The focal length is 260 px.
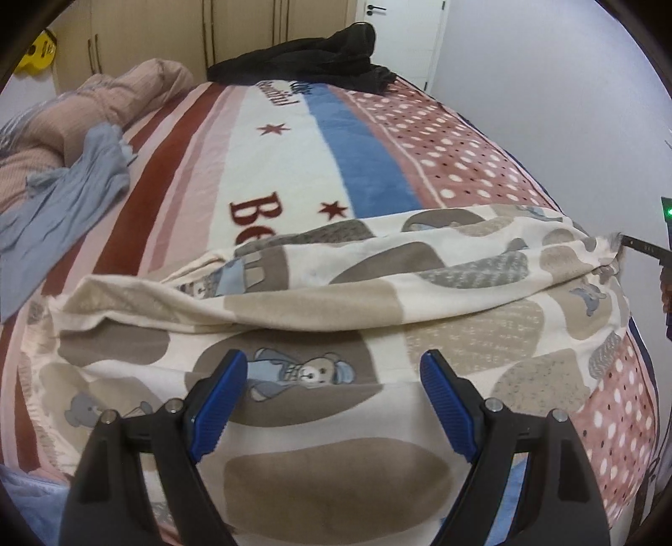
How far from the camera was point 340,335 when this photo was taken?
166 mm

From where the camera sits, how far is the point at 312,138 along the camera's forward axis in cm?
33.1

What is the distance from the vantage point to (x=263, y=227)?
0.226 m

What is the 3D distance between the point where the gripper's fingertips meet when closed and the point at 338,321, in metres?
0.031

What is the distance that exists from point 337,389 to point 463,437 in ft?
0.234

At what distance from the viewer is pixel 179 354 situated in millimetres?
147

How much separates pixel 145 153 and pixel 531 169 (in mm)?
1980

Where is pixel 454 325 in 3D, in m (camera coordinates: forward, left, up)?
(0.171, -0.087, -0.031)

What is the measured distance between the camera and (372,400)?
0.386 feet

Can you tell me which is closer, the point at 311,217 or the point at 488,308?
the point at 488,308

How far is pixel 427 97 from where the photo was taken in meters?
0.562

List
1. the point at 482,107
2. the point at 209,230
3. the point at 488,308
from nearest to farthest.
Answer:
the point at 488,308 < the point at 209,230 < the point at 482,107

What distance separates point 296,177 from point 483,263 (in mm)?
213

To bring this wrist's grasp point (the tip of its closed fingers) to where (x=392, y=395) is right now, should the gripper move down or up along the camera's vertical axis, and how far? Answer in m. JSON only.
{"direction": "down", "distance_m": 0.022}

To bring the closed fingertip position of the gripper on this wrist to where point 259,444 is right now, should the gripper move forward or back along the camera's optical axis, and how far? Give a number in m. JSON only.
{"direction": "back", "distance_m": 0.021}

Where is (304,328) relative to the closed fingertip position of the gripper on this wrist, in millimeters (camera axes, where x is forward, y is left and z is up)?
(26, 18, 7)

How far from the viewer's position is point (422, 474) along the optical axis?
0.328 ft

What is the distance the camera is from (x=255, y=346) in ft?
0.512

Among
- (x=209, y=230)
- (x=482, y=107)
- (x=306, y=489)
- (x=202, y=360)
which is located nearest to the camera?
(x=306, y=489)

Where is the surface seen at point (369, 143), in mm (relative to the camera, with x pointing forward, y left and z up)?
(331, -51, 201)

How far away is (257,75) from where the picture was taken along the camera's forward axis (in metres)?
0.568

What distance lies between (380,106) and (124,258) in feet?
1.763

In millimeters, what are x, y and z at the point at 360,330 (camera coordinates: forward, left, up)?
(168, -17, -31)

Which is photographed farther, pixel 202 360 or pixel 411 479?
pixel 202 360

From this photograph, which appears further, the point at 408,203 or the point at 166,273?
the point at 408,203

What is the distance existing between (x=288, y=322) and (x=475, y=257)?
17.4 centimetres

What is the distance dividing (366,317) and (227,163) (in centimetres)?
27.1
